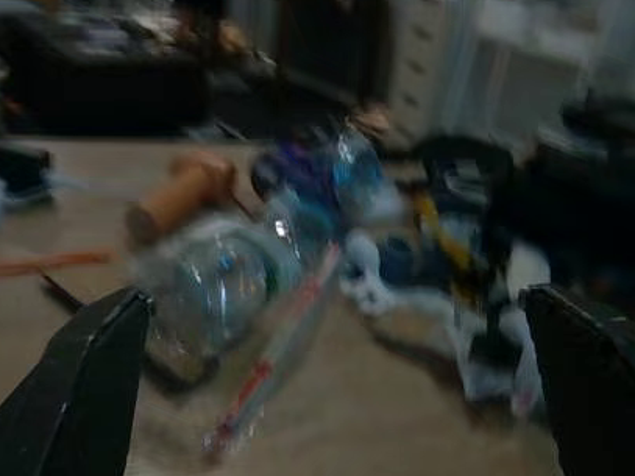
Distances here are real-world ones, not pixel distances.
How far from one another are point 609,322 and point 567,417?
17 mm

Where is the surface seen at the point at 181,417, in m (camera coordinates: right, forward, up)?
(-0.072, 0.337, -0.095)

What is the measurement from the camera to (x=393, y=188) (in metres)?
0.651

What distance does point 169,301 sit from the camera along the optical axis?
1.148 ft

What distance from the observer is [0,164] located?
539 mm

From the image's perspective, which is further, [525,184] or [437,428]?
[525,184]

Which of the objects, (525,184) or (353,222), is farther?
(353,222)

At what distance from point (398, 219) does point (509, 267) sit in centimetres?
13.7

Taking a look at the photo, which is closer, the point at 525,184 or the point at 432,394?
the point at 432,394

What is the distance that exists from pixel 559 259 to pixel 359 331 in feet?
0.634

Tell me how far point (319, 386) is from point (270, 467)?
0.230ft

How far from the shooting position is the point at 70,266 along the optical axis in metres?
0.460

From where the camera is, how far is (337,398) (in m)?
0.366

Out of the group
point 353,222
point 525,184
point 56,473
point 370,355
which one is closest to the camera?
point 56,473

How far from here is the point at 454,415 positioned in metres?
0.364

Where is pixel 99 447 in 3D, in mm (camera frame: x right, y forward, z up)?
(-28, 82, -27)

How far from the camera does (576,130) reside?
780 mm

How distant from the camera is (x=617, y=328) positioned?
8.9 cm

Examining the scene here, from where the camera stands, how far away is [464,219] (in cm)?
52.1

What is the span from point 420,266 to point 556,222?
113mm

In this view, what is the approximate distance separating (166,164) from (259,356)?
0.340 metres

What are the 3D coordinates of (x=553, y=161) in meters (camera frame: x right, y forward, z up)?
(0.177, 0.482, 0.058)

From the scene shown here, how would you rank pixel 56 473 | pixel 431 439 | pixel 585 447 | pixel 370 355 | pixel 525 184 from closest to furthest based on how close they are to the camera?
pixel 56 473, pixel 585 447, pixel 431 439, pixel 370 355, pixel 525 184
